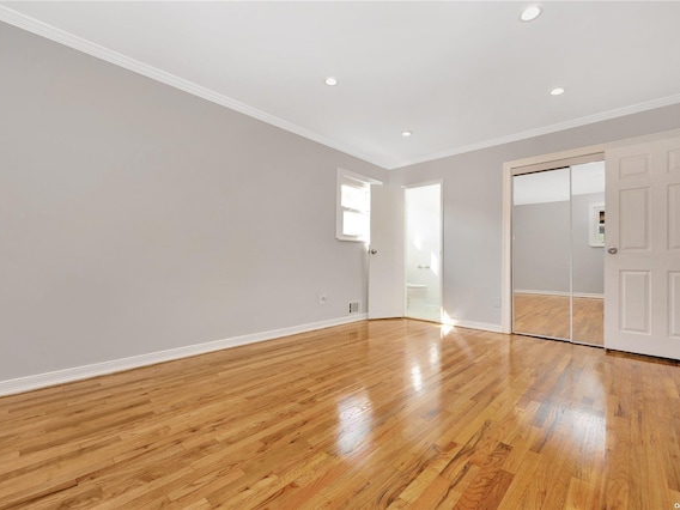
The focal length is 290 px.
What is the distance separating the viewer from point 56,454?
1.38m

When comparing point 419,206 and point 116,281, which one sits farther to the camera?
point 419,206

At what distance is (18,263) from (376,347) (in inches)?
120

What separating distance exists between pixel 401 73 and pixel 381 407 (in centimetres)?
277

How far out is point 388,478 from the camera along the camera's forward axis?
1250 mm

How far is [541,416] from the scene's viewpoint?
179 cm

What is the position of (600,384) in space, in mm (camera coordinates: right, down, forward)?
(1990, 995, 2285)

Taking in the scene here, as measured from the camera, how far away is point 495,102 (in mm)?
3166

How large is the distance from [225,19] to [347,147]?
2574 millimetres

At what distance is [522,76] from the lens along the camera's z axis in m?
2.72

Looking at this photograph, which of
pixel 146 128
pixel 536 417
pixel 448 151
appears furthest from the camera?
pixel 448 151

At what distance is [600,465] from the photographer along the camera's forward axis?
1353 millimetres

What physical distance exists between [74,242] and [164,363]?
1.24m

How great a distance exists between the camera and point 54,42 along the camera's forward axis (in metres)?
2.17

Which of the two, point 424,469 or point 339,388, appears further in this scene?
point 339,388

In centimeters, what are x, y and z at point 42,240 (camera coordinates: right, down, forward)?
(-219, -11, 210)

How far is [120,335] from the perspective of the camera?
7.92 feet

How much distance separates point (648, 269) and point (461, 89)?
2.64m

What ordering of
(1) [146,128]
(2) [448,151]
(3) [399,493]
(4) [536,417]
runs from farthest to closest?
(2) [448,151] > (1) [146,128] > (4) [536,417] > (3) [399,493]

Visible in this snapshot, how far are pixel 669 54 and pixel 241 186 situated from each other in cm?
395

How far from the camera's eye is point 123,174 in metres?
2.45

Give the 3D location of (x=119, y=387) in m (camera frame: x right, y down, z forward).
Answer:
(-1.63, 0.97, 2.12)
